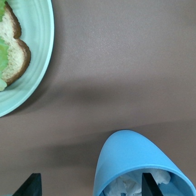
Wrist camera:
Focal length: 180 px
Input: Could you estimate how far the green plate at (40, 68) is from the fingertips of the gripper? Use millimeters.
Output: 118 millimeters.
